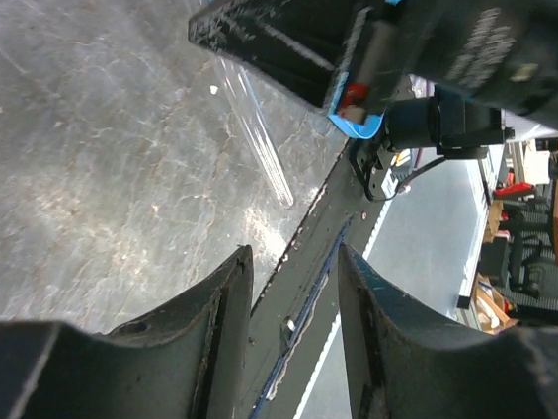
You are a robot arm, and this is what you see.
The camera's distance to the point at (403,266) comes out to 55.9 cm.
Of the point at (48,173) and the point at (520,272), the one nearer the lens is the point at (48,173).
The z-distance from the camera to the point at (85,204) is 22.0 cm.
